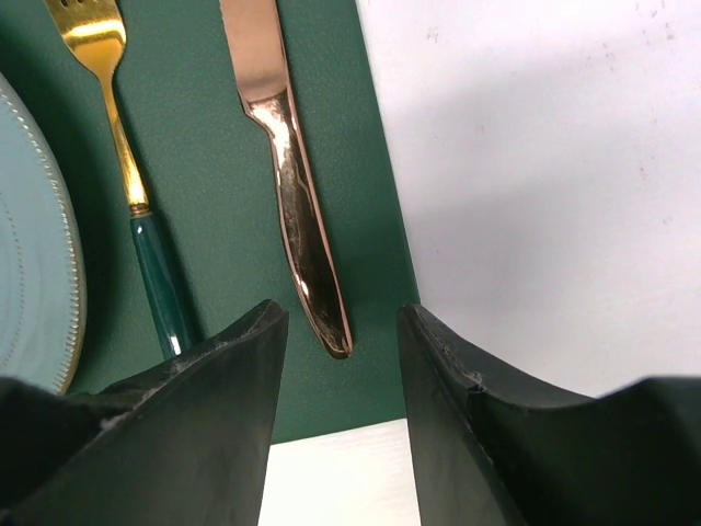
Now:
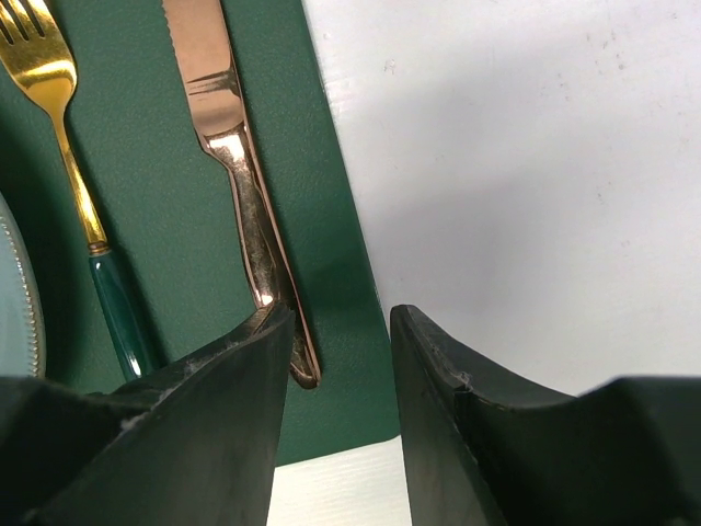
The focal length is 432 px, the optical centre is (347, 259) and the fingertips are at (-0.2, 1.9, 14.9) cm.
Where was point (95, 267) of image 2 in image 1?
[136, 230]
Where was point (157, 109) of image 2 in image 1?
[201, 73]
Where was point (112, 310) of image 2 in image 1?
[150, 273]
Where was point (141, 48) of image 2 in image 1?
[189, 13]
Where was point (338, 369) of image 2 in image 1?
[370, 341]
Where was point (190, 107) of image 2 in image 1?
[234, 72]
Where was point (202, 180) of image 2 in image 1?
[242, 145]
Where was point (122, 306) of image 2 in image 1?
[160, 269]
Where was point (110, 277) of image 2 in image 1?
[149, 240]
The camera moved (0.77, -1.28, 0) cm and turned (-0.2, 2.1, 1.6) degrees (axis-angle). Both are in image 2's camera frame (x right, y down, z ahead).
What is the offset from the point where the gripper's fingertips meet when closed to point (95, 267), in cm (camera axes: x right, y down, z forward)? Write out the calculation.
Match in image 1: (136, 230)
Lens distortion: small
Without the rotation = (136, 230) rotated by (0.2, -2.1, -1.6) degrees = (115, 234)
Shift in y = 234 − 267 = -33 px
Pixels from centre = 234 − 259 = -25 px
Depth = (focal length × move down − pixels from centre × move ahead) / shift = (432 × (-1.28) − (-25) × 0) / (-33) = (-552.96 − 0) / (-33) = -552.96 / (-33) = 16.8 cm
Right of the camera = (x − centre x) × depth / focal length = (95 − 347) × 16.8 / 432 = -9.8 cm
Down from the camera = (y − centre y) × depth / focal length = (267 − 259) × 16.8 / 432 = 0.3 cm
From the fingertips = (right, down, depth) − fingertips = (-9.8, 0.3, 16.8) − (-0.2, 1.9, 14.9) = (-9.6, -1.6, 1.9) cm
Between the fingers? no
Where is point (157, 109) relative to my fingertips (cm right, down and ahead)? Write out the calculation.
Match in image 1: (201, 73)
Lens distortion: small
Without the rotation = (201, 73) rotated by (0.2, -2.1, -1.6) degrees = (178, 73)
Shift in y = 73 − 109 = -36 px
Pixels from centre = 73 − 259 = -186 px
Depth = (focal length × move down − pixels from centre × move ahead) / shift = (432 × (-1.28) − (-186) × 0) / (-36) = (-552.96 − 0) / (-36) = -552.96 / (-36) = 15.4 cm
Right of the camera = (x − centre x) × depth / focal length = (157 − 347) × 15.4 / 432 = -6.8 cm
Down from the camera = (y − centre y) × depth / focal length = (109 − 259) × 15.4 / 432 = -5.3 cm
From the fingertips = (right, down, depth) − fingertips = (-6.8, -5.3, 15.4) − (-0.2, 1.9, 14.9) = (-6.6, -7.2, 0.5) cm
Between the fingers? no
